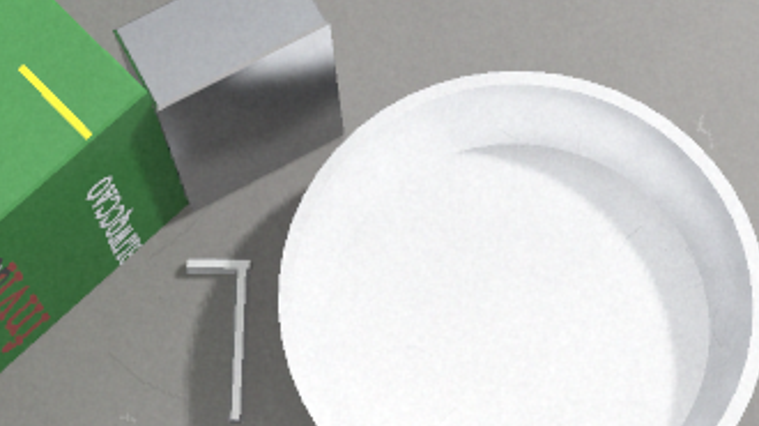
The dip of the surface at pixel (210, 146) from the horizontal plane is 90 deg.
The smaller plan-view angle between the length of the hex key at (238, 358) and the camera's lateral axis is 89 deg.
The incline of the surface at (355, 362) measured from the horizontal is 0 deg.
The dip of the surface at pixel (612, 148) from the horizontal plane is 64 deg.
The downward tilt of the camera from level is 70 deg.
